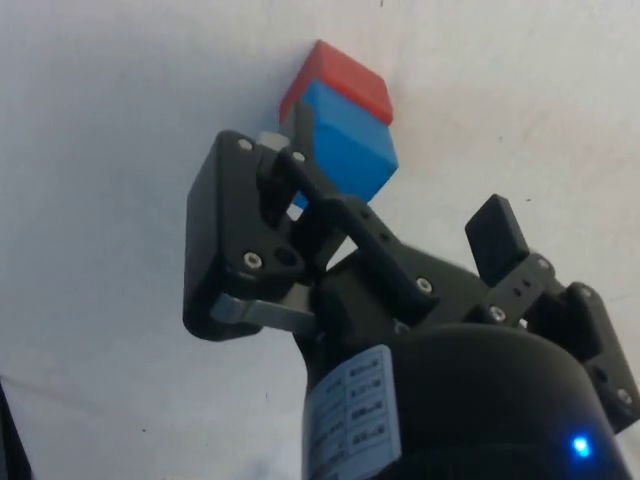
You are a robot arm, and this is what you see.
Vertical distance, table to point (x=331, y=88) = 2.1 inches
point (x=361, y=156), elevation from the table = 4.0 inches
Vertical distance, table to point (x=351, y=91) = 2.0 inches
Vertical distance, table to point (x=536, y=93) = 0.0 inches
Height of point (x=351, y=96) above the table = 2.0 inches
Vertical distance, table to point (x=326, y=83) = 2.0 inches
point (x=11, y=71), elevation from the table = 0.0 inches
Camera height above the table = 14.3 inches
